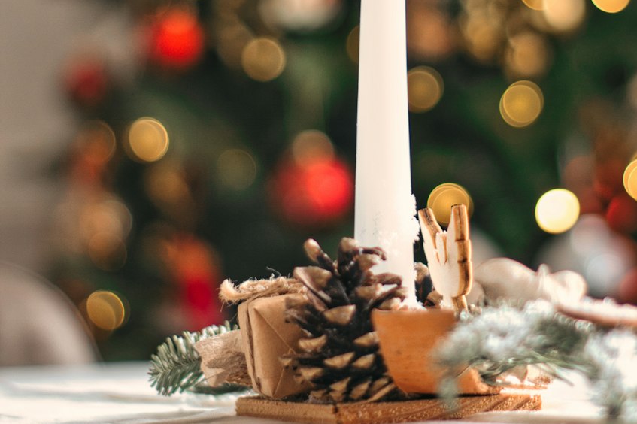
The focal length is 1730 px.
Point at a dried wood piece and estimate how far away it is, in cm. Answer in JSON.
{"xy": [382, 410], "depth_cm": 68.2}
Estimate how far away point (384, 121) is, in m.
0.738
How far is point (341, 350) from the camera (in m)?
0.686
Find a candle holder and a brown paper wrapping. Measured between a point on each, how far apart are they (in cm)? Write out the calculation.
Candle holder: pixel (429, 347), depth ≈ 66.9 cm
Brown paper wrapping: pixel (268, 346), depth ≈ 70.8 cm
Gap across the image ≈ 6.5 cm
Depth gap = 70.8 − 66.9 = 3.9 cm
Straight-line distance = √(gap across the image² + depth gap²) = √(6.5² + 3.9²) = 7.6 cm
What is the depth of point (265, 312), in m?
0.704
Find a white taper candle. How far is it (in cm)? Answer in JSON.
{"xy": [382, 42], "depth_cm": 74.2}
